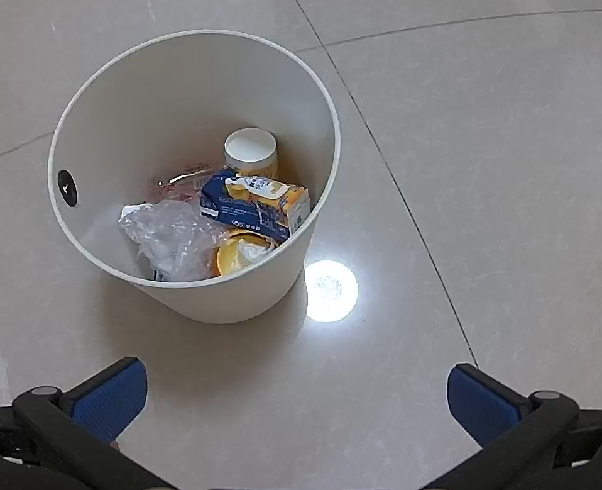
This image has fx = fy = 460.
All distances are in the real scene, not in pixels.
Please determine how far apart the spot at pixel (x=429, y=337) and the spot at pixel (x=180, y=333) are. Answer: The distance from the spot at pixel (x=429, y=337) to the spot at pixel (x=180, y=333) is 28.5 cm.
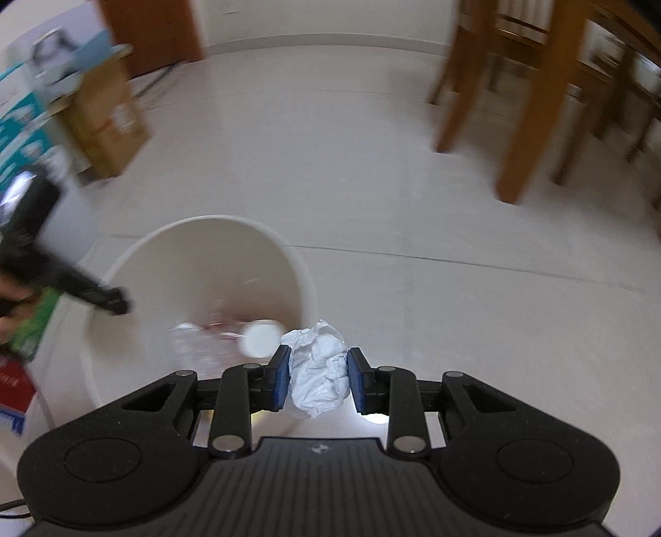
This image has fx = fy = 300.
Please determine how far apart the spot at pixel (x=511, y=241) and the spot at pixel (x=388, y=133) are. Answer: The distance from the spot at pixel (x=511, y=241) to the spot at pixel (x=388, y=133) is 44.9 cm.
